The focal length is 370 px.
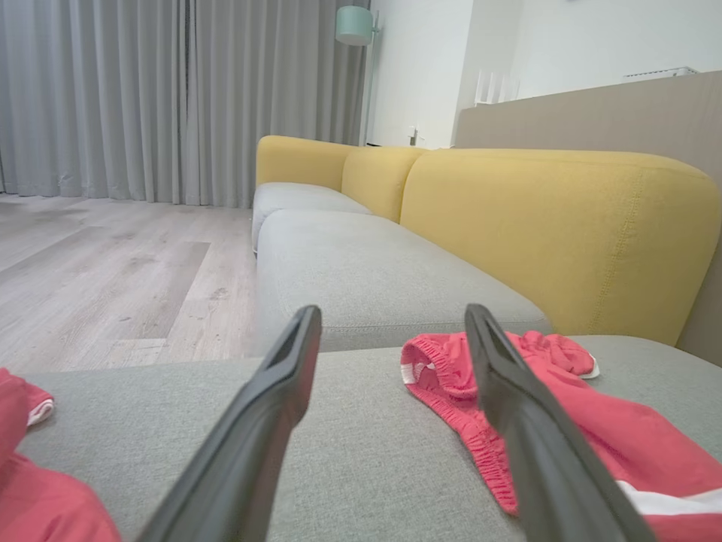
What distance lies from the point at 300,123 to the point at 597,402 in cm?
352.1

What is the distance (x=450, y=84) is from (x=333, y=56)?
6.088 ft

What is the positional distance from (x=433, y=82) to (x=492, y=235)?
56.41 inches

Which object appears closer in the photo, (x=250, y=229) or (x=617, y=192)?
(x=617, y=192)

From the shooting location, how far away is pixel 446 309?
0.664m

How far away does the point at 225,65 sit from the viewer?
10.258ft

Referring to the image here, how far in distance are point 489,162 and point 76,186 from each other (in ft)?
11.017

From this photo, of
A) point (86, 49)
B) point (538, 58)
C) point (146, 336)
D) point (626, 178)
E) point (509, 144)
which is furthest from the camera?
point (86, 49)

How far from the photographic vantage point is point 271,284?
78.8 centimetres

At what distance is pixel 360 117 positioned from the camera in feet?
11.497

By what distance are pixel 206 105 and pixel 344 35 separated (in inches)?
50.10

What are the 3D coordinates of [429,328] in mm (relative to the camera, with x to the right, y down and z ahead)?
(120, 101, 631)

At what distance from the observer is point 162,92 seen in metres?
3.070

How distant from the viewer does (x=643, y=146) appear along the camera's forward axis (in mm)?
904

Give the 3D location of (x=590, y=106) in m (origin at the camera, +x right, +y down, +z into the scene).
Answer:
(0.700, -0.505, 1.079)

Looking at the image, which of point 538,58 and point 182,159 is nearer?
point 538,58

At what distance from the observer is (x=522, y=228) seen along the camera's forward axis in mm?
887

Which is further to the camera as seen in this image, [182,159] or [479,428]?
[182,159]

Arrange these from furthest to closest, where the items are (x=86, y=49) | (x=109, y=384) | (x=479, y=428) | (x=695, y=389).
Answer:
(x=86, y=49), (x=695, y=389), (x=109, y=384), (x=479, y=428)

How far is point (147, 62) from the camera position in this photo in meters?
2.989

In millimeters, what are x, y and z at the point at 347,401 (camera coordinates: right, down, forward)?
(-12, 117, 326)

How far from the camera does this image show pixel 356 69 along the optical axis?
3387 millimetres

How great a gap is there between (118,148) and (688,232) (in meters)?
3.679
